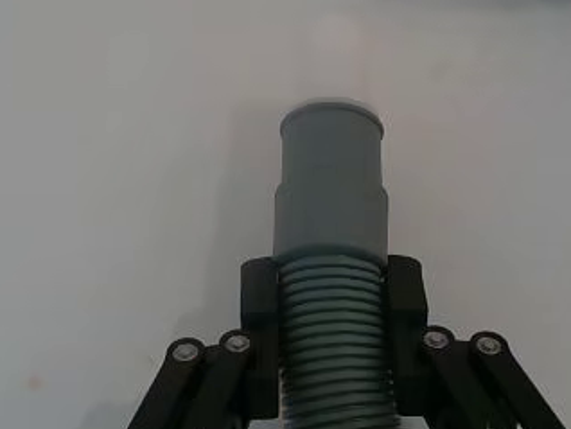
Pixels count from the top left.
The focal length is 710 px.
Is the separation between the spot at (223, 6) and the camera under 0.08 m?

nope

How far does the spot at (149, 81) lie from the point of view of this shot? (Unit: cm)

around 18.8 cm

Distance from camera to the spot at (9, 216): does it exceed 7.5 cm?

yep

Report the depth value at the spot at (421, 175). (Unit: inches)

around 6.9 in

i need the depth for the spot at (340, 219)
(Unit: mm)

around 156 mm

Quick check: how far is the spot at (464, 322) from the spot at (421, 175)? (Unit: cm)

around 3.9 cm

